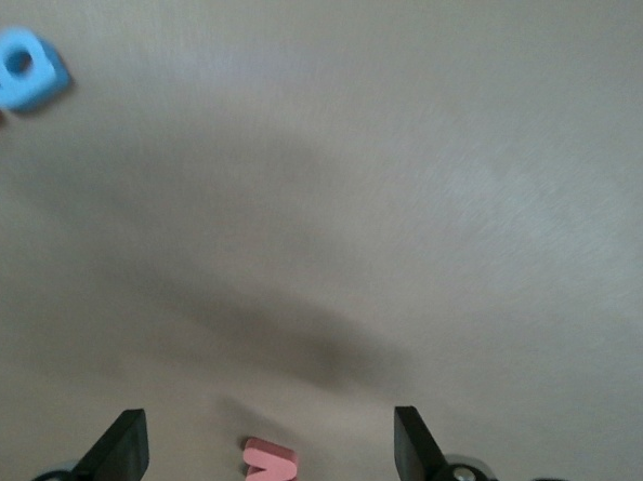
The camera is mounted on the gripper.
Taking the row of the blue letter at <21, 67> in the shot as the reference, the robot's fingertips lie below it.
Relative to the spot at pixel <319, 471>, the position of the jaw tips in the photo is higher.
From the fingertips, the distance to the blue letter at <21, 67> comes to 0.17 m.
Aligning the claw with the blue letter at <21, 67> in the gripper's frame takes 0.10 m left and 0.14 m up.
